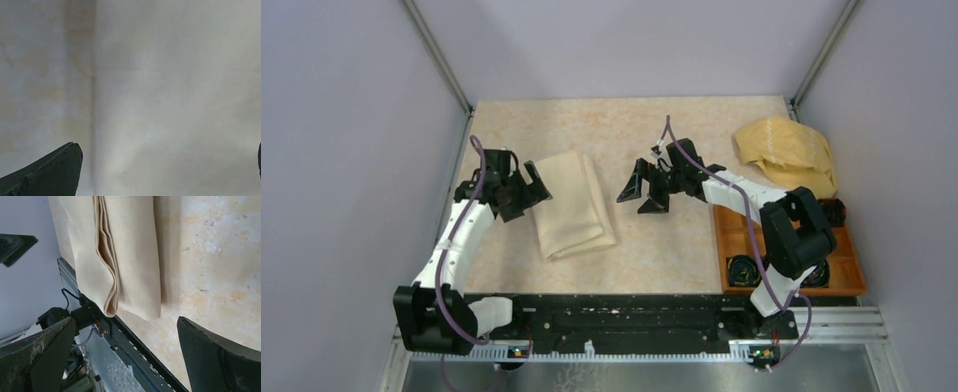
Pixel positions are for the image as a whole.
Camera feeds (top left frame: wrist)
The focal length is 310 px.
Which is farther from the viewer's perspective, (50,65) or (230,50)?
(230,50)

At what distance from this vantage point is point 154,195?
1.024ft

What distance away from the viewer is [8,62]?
0.239 m

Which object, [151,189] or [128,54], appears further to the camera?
[151,189]

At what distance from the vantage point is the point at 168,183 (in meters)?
0.310

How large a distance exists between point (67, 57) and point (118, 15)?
0.051 m

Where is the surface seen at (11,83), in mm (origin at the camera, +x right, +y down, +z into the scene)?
(-88, -10, 244)

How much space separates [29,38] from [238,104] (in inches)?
7.55

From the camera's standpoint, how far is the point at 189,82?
0.271 m

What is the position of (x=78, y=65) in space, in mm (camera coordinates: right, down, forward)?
(-40, -25, 250)

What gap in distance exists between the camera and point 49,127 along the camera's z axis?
263mm

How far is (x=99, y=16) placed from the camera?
241mm

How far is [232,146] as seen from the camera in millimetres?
305

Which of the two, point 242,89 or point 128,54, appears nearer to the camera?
point 128,54

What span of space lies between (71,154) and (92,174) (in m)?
0.158

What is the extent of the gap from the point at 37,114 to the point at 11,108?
0.064 ft

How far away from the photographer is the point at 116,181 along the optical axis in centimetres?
29.6
